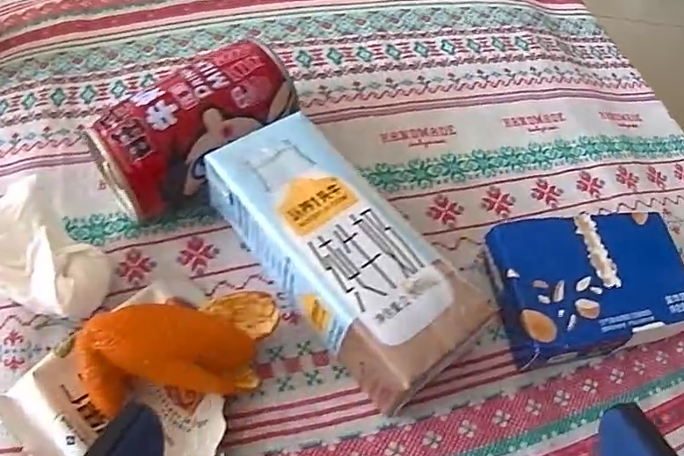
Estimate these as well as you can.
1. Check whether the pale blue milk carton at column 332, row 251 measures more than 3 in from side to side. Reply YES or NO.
NO
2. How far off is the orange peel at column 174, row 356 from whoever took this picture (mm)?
approx. 167 mm
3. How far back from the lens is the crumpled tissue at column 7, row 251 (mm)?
approx. 173 mm
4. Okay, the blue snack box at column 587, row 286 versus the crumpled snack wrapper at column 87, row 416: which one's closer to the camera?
the crumpled snack wrapper
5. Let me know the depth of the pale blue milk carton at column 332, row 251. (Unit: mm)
approx. 186 mm
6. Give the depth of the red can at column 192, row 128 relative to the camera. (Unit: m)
approx. 0.201 m
